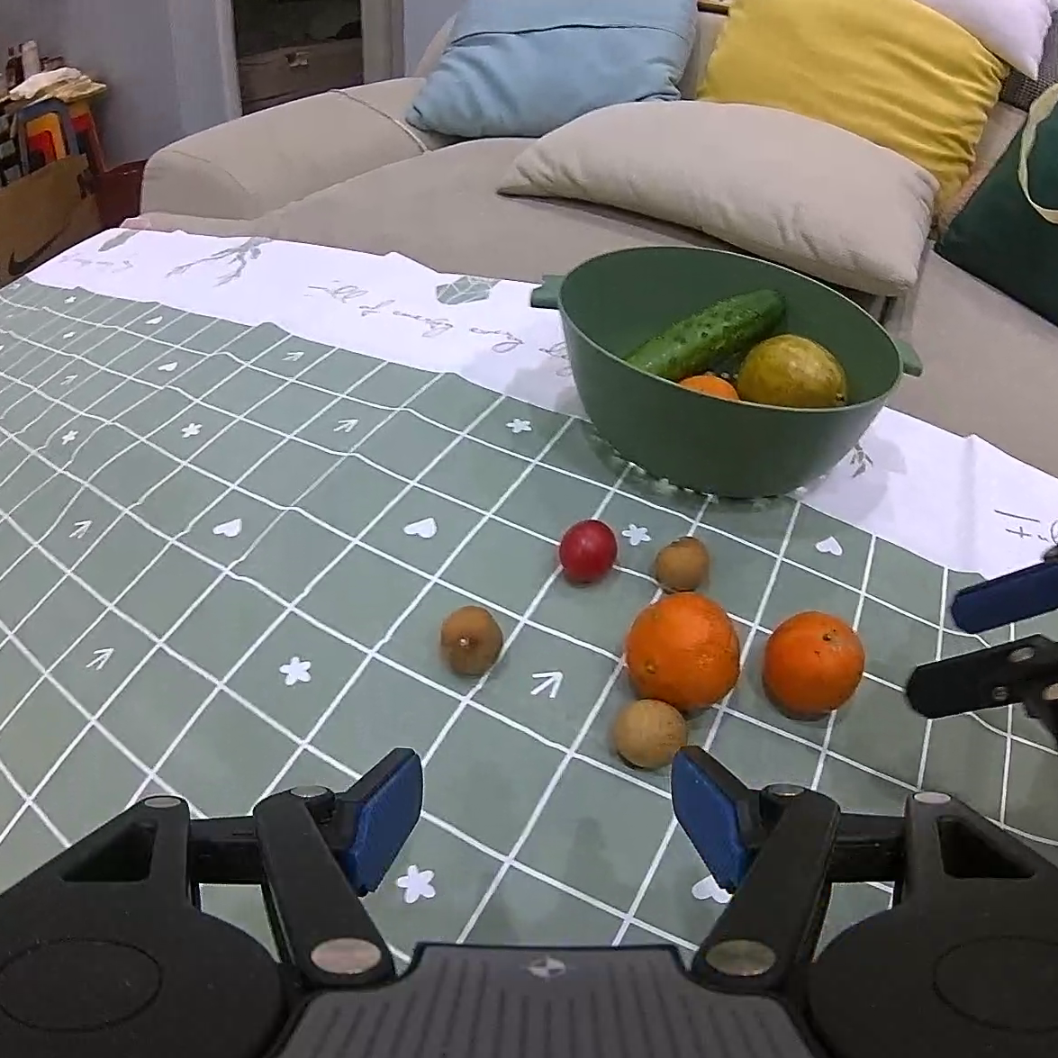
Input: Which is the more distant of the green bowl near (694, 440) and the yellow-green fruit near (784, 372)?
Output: Looks like the yellow-green fruit.
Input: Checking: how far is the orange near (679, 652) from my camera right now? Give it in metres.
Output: Somewhere near 0.25 metres.
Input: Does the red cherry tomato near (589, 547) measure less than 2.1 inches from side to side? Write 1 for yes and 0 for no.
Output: 1
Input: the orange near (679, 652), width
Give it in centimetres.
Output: 4 centimetres
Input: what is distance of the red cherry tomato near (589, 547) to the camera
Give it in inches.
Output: The camera is 12 inches from the red cherry tomato near (589, 547).
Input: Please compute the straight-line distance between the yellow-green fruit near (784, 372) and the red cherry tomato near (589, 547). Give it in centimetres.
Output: It's about 17 centimetres.
